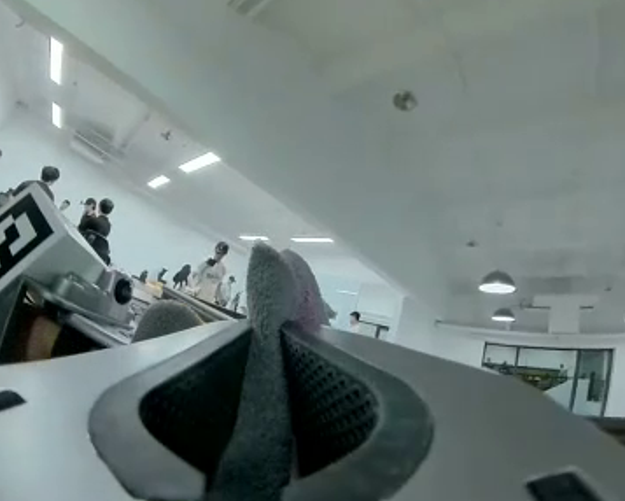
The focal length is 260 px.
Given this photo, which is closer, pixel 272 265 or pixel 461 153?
pixel 272 265

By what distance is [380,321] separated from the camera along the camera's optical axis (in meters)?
5.520

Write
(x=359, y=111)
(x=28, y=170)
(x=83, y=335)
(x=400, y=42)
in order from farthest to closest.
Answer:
(x=28, y=170)
(x=359, y=111)
(x=400, y=42)
(x=83, y=335)

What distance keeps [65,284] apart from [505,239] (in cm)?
567.7

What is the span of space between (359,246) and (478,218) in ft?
7.584

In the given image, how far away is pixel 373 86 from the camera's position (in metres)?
2.548

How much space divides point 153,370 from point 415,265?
4.983 metres

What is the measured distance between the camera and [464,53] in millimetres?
1939

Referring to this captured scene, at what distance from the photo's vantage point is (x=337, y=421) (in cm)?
8.3

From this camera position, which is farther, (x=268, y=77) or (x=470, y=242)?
(x=470, y=242)

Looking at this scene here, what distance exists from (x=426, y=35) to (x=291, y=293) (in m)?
2.829

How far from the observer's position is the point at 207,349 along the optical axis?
8.3cm

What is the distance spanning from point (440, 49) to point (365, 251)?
2.529 m

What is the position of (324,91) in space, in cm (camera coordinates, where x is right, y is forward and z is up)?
(18.4, 262.9, 174.9)

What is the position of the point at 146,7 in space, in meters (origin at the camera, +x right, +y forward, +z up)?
(-1.271, 1.271, 1.882)

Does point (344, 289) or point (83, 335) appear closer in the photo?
point (83, 335)

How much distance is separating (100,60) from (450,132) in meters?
3.612

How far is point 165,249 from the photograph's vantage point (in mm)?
6020

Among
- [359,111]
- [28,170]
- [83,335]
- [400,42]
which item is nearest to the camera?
[83,335]

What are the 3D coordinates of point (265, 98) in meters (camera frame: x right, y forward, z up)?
(-0.417, 2.183, 1.412)

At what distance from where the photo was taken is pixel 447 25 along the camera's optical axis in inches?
68.33

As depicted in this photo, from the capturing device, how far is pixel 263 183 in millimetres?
2446

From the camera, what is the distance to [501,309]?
5.615 m
